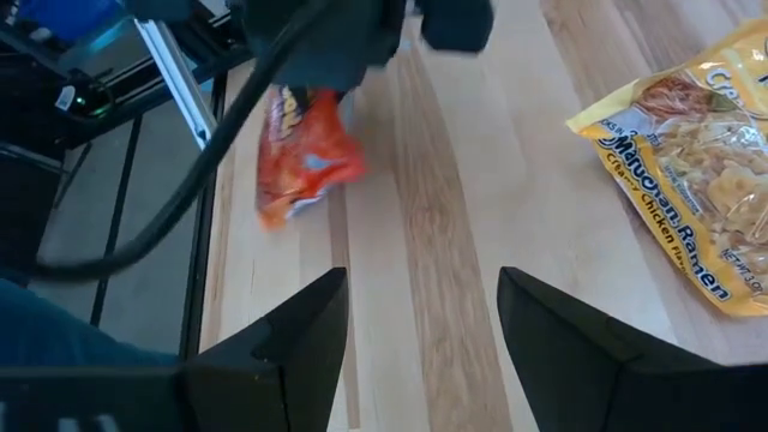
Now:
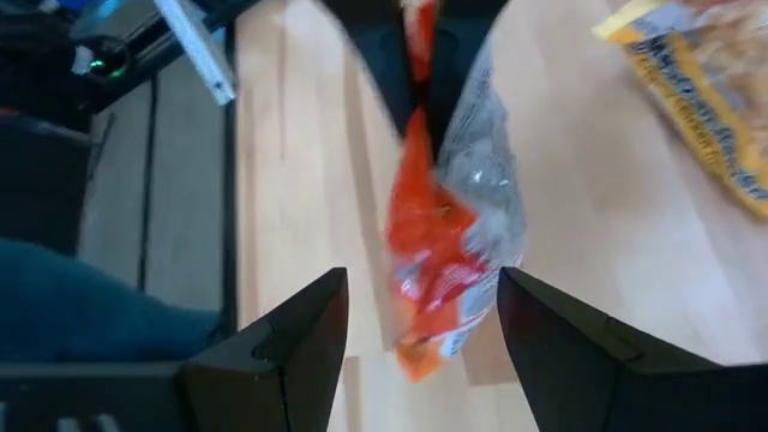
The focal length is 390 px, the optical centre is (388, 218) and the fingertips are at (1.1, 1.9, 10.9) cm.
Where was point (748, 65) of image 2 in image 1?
[705, 173]
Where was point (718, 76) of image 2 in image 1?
[678, 179]
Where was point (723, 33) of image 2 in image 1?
[681, 141]
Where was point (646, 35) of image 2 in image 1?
[612, 134]
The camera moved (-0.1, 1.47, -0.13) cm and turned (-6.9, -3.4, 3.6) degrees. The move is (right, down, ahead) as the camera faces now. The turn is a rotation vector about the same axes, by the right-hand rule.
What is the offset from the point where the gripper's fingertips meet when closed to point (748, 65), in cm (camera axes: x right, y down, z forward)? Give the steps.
Same point in image 1: (705, 173)
Lens distortion: small
With the camera's turn undone = (705, 173) rotated by (6.9, 3.4, -3.6) degrees = (749, 98)
Shift in y = 98 − 65 = 33 px
Pixels from centre = 98 − 218 = -120 px
Depth = (focal length × move down − pixels from centre × move ahead) / shift = (390 × 1.47 − (-120) × (-0.13)) / 33 = (573.3 − 15.6) / 33 = 557.7 / 33 = 16.9 cm
Right of the camera ≈ 15.8 cm
Down from the camera ≈ -6.7 cm
From the fingertips = (right, down, depth) − fingertips = (15.8, -6.7, 16.9) − (1.1, 1.9, 10.9) = (14.7, -8.6, 6.0) cm
Between the fingers? no
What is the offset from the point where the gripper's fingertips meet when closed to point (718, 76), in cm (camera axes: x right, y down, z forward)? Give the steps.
Same point in image 1: (678, 179)
Lens distortion: small
With the camera's turn undone = (678, 179) rotated by (6.9, 3.4, -3.6) degrees = (718, 107)
Shift in y = 107 − 76 = 31 px
Pixels from centre = 107 − 218 = -111 px
Depth = (focal length × move down − pixels from centre × move ahead) / shift = (390 × 1.47 − (-111) × (-0.13)) / 31 = (573.3 − 14.43) / 31 = 558.87 / 31 = 18.0 cm
Right of the camera ≈ 15.5 cm
Down from the camera ≈ -6.7 cm
From the fingertips = (right, down, depth) − fingertips = (15.5, -6.7, 18.0) − (1.1, 1.9, 10.9) = (14.4, -8.6, 7.1) cm
Between the fingers? no
